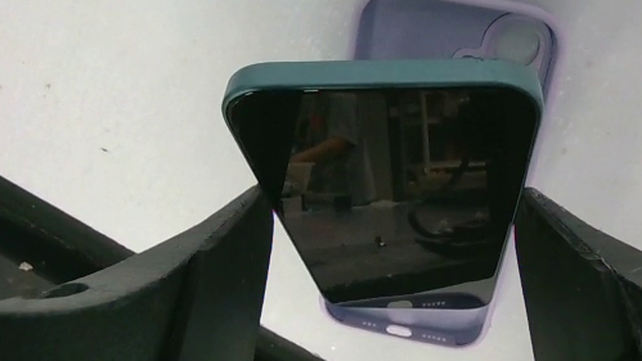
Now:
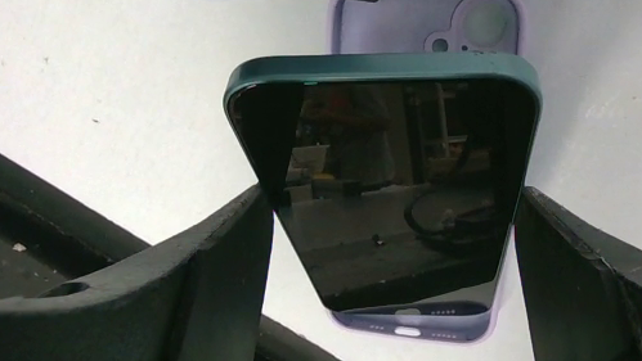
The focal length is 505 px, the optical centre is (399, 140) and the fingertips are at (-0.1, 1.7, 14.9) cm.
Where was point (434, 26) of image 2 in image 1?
[464, 42]
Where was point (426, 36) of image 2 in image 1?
[454, 51]
